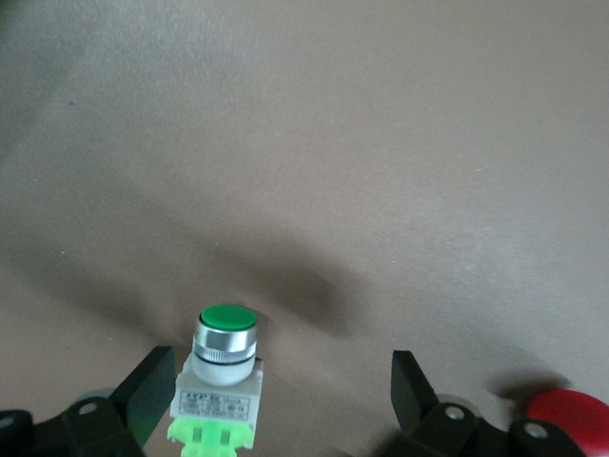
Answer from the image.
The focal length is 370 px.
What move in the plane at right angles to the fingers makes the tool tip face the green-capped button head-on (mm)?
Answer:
left by 24 millimetres and up by 25 millimetres
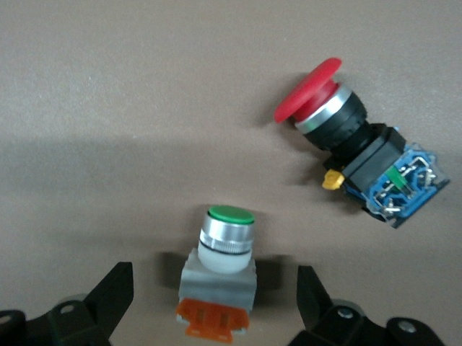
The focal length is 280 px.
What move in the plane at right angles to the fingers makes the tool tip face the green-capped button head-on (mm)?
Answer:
right by 9 millimetres and up by 45 millimetres
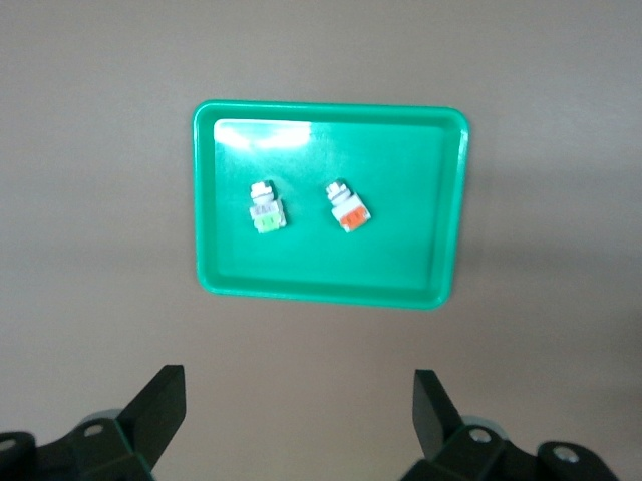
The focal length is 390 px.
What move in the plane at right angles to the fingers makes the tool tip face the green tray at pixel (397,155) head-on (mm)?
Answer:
right by 103 millimetres and up by 145 millimetres
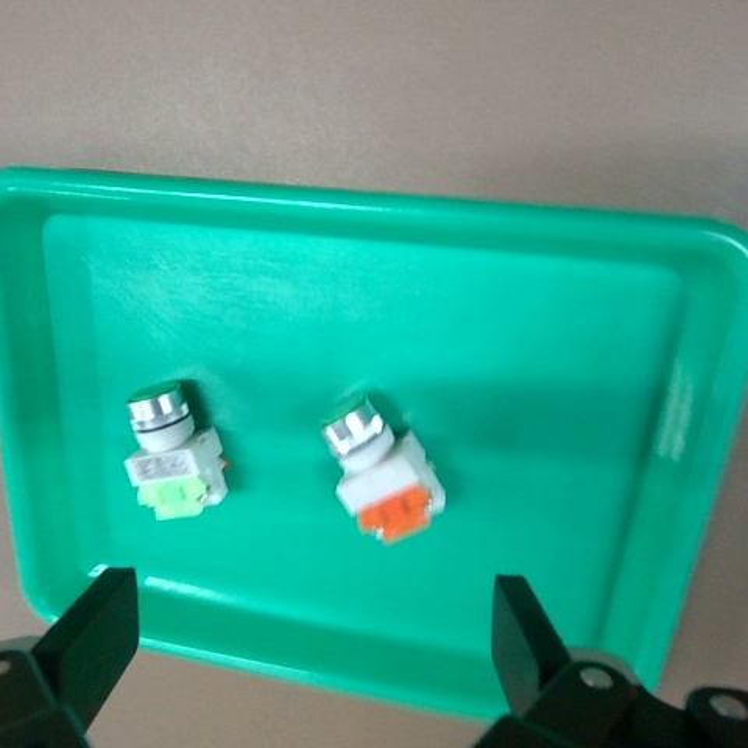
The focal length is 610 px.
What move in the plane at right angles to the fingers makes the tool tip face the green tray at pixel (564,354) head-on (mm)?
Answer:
right by 102 millimetres and up by 65 millimetres
